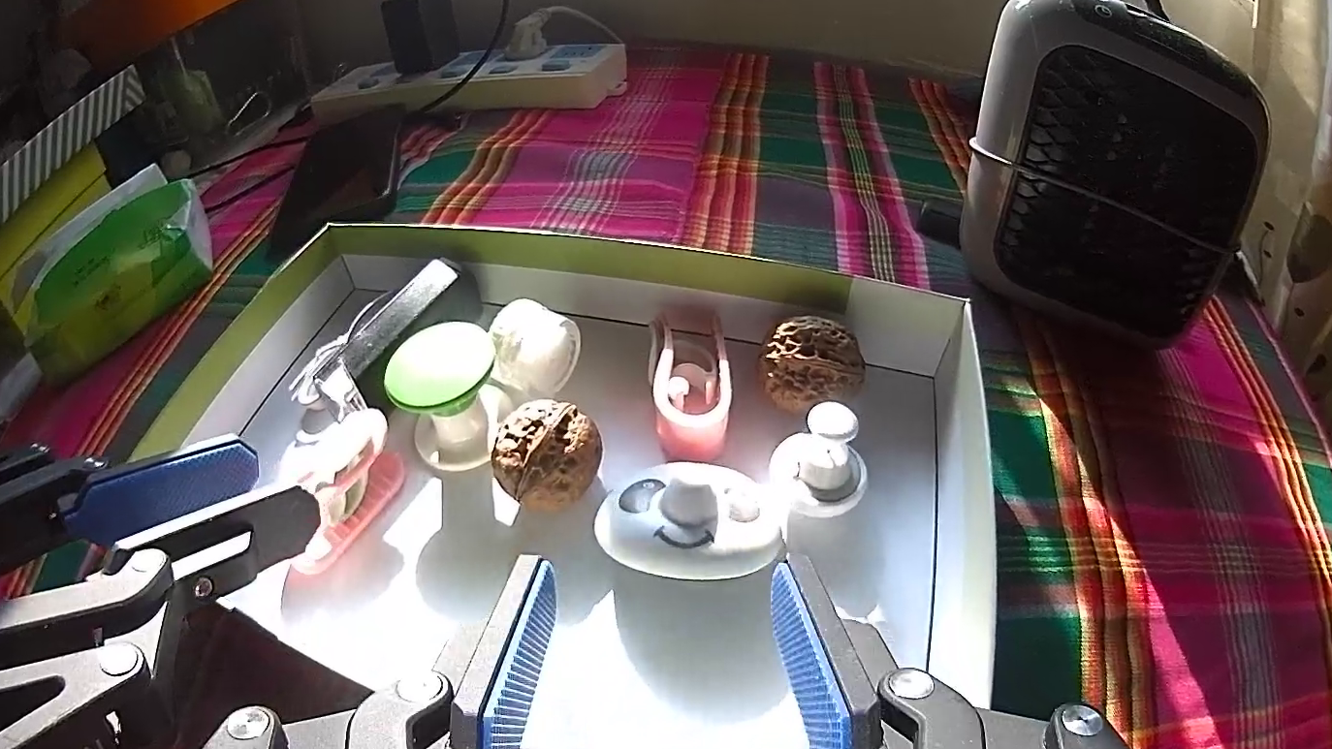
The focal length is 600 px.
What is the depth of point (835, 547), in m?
0.154
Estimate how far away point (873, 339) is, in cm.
18.4
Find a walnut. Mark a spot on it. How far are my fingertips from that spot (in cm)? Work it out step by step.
Where the fingertips would meet: at (663, 586), depth ≈ 12.9 cm
Walnut: at (809, 359), depth ≈ 16.3 cm
Ahead = object depth − fingertip depth = 16.3 − 12.9 = 3.4 cm
Right of the fingertips ≈ 4.1 cm
Down from the fingertips ≈ -5.4 cm
Total distance = √(ahead² + right² + down²) = √(3.4² + 4.1² + (-5.4)²) = 7.6 cm
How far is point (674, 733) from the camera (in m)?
0.126
